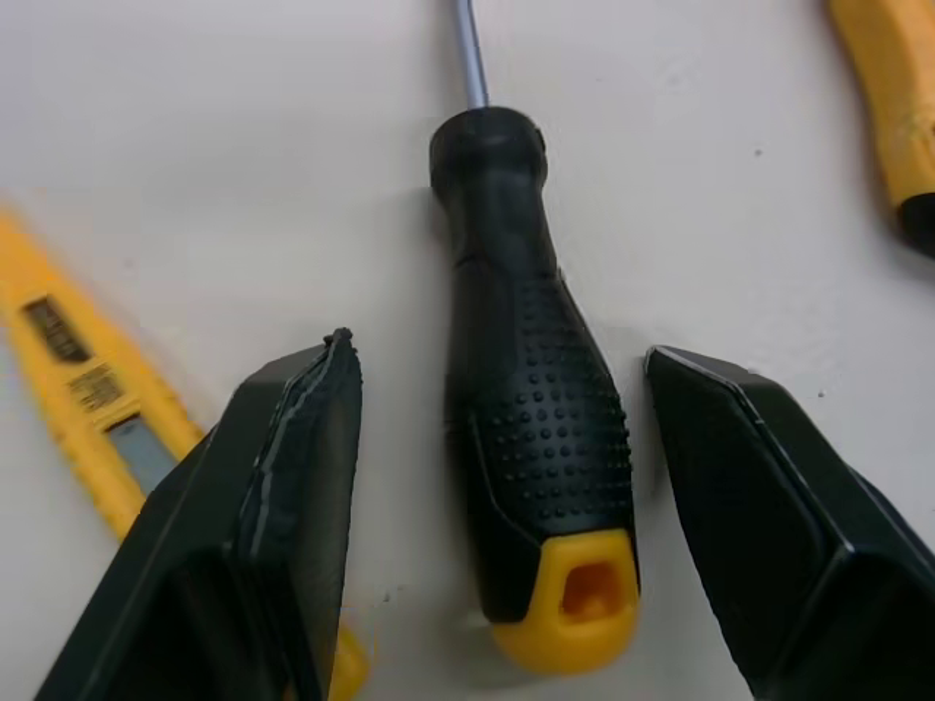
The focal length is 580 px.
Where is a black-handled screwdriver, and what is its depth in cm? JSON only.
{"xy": [538, 438], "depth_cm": 7.9}
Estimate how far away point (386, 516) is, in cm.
9.2
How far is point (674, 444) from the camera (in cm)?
9.0
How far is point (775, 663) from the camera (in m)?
0.064
